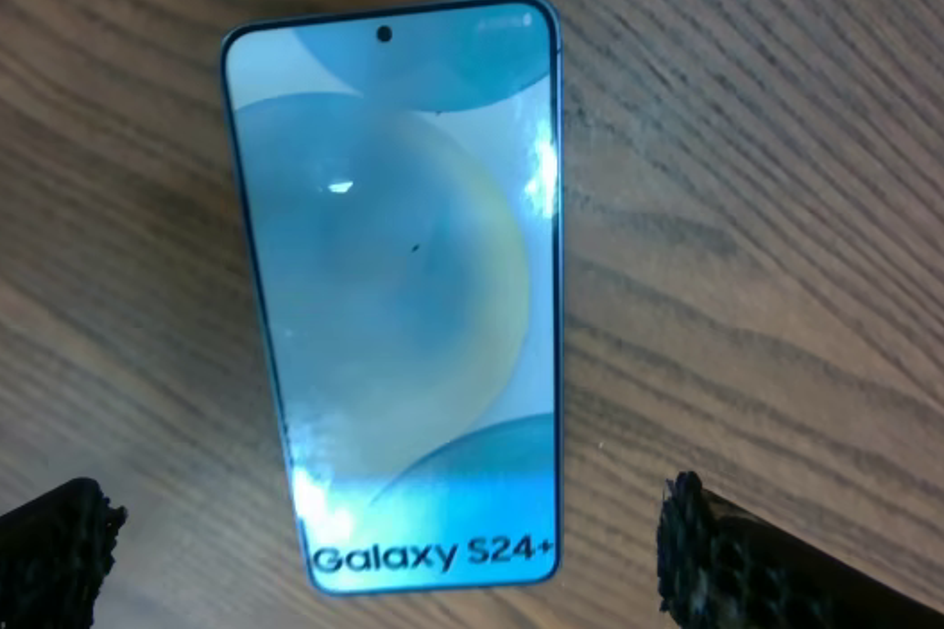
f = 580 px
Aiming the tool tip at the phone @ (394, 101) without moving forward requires 0 cm to the right and 6 cm up.
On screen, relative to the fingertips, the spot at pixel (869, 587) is lower.
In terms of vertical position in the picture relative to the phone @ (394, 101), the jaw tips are further down.
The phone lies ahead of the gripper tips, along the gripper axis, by 7 cm.
